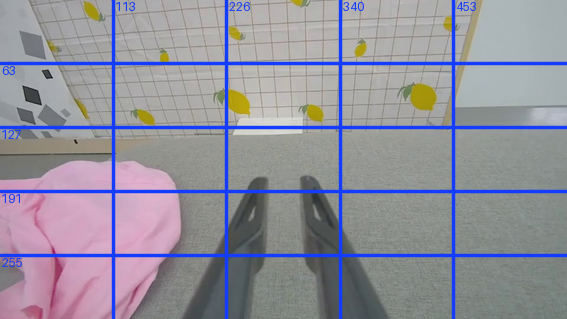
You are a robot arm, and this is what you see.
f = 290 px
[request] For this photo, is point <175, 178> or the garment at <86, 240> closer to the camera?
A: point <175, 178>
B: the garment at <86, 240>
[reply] B: the garment at <86, 240>
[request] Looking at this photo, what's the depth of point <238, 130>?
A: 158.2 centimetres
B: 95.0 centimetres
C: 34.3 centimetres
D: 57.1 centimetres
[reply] B: 95.0 centimetres
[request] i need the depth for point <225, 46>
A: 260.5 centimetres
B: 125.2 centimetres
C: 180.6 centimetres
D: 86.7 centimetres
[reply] D: 86.7 centimetres
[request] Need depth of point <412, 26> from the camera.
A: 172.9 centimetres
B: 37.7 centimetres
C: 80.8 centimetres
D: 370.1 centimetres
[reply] C: 80.8 centimetres
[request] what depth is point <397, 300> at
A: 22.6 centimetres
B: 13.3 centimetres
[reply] A: 22.6 centimetres
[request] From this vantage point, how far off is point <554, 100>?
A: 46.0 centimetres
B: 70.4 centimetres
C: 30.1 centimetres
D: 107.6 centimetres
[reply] D: 107.6 centimetres
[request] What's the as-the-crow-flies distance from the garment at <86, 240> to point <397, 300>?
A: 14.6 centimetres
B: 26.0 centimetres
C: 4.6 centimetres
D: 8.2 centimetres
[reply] B: 26.0 centimetres
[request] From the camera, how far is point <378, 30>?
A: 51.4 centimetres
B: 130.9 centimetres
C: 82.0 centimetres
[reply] C: 82.0 centimetres
